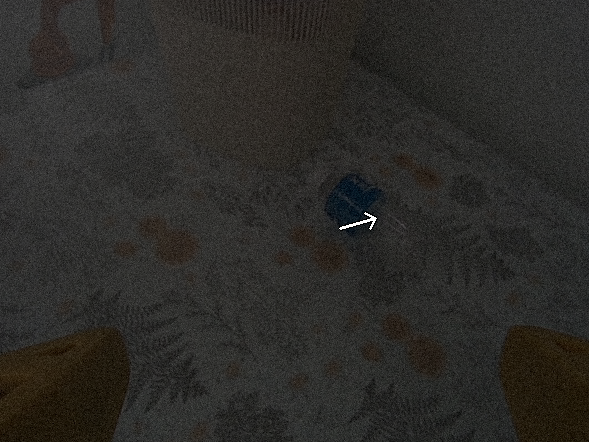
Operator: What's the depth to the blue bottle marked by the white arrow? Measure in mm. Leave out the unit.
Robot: 480
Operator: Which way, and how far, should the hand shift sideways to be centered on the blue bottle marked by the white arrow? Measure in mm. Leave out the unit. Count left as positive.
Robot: -69
